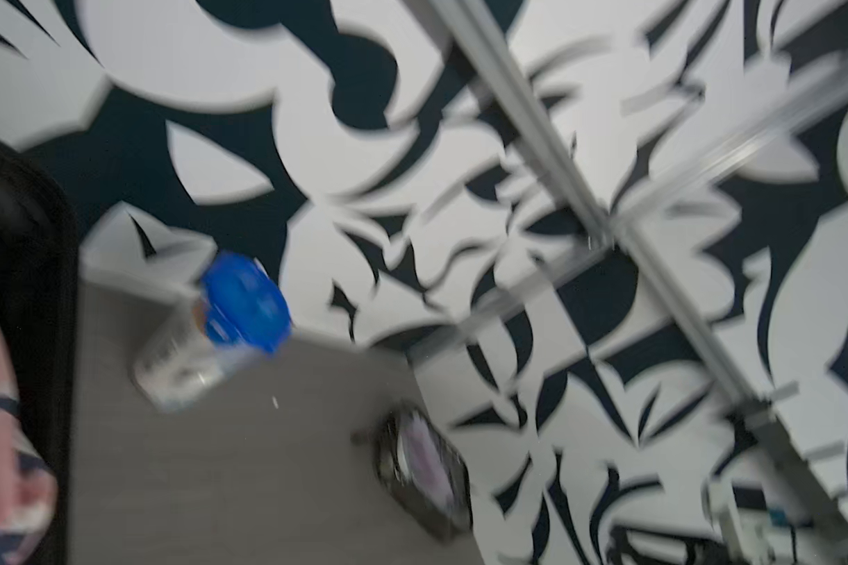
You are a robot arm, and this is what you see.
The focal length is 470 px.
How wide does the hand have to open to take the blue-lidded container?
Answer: 3.1 inches
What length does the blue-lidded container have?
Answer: 6.6 inches
